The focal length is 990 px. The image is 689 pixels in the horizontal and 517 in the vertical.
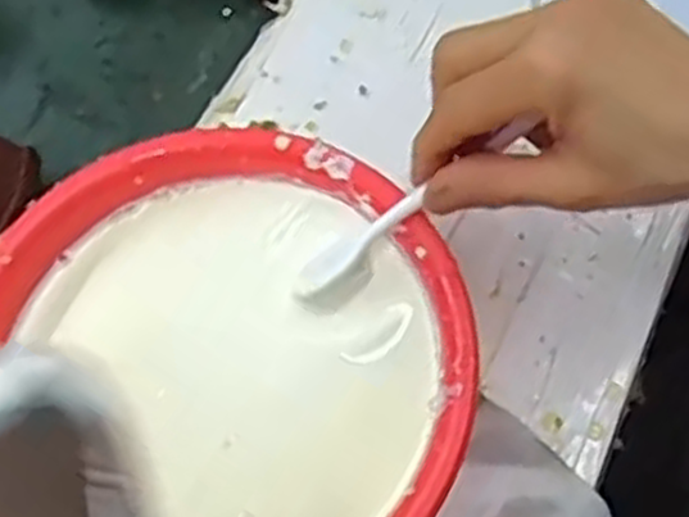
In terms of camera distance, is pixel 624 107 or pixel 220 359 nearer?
pixel 624 107

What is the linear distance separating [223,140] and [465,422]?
0.502 ft

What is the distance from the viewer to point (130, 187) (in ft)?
1.386

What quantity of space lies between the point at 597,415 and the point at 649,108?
0.533ft

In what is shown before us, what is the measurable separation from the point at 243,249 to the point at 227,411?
2.62 inches

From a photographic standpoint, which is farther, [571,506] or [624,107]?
[571,506]

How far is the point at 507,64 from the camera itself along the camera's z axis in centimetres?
33.4

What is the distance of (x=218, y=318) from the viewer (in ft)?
1.374

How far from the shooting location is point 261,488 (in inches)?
15.49

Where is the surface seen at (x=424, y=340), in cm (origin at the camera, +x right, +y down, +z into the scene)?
(3.3, 3.3, 40.4)

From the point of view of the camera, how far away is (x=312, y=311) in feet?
1.352

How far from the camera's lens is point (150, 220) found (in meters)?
0.434

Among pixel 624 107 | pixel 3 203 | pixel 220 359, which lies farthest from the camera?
pixel 3 203

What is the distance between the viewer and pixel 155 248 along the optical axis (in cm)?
43.0

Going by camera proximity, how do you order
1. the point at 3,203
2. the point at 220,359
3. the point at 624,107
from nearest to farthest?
the point at 624,107 < the point at 220,359 < the point at 3,203

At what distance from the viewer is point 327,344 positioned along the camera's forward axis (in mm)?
409

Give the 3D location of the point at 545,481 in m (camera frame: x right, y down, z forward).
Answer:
(0.086, 0.094, 0.422)

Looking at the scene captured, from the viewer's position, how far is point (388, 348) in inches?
15.81

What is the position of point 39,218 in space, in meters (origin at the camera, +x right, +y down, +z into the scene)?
(-0.117, -0.017, 0.413)

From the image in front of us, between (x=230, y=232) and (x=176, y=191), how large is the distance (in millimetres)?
30

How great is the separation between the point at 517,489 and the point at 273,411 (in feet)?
0.353

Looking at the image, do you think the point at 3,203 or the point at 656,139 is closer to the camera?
the point at 656,139
